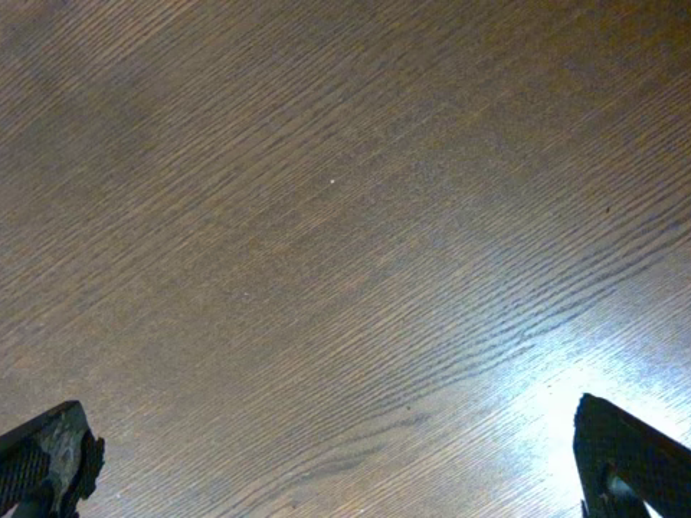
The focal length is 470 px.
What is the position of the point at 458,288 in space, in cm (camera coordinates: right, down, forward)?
(6.6, 1.7, 27.9)

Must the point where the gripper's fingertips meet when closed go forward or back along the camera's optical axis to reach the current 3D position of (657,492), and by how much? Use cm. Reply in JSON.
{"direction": "back", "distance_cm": 2.9}

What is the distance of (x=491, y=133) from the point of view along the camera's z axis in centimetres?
27.2

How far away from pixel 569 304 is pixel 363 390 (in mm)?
132

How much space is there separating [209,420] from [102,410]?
6.4 cm

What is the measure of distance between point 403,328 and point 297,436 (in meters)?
0.091

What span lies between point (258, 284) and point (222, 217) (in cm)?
4.4

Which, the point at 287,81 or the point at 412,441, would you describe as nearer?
the point at 287,81

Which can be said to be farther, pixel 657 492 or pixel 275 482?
pixel 275 482

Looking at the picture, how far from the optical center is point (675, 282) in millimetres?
288

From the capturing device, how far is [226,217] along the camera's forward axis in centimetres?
26.5

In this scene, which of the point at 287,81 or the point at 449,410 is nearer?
the point at 287,81

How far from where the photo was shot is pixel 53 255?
0.260 meters

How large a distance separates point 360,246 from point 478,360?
0.098 m

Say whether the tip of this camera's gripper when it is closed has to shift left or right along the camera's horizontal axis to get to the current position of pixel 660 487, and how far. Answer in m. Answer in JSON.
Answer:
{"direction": "right", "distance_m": 0.049}

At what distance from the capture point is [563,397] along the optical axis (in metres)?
0.289

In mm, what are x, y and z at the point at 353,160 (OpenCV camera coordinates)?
(4, -56, 268)

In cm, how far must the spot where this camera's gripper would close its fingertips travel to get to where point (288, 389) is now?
18.9

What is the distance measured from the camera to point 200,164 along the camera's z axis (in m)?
0.262

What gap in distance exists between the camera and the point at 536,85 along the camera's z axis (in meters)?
0.271

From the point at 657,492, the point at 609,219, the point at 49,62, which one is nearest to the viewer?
the point at 657,492

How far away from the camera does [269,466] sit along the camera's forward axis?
0.280 metres

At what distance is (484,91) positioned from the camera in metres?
0.270

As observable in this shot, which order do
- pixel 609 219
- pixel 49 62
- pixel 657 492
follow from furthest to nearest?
1. pixel 609 219
2. pixel 49 62
3. pixel 657 492

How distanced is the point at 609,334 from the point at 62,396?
0.329 metres

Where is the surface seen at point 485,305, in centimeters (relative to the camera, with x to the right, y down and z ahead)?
(8.2, 2.8, 28.1)

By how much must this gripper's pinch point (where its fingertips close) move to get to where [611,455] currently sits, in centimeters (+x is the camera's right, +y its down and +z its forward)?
(4.8, -0.4, -1.9)
